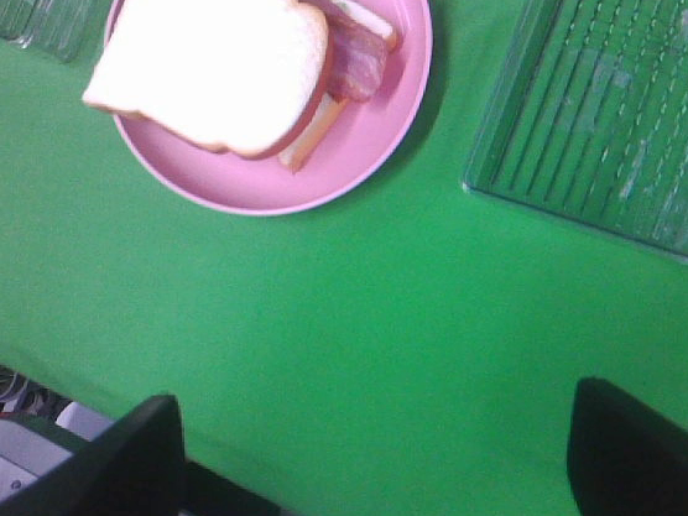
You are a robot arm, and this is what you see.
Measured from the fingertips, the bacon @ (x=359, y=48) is 29.3 centimeters away.
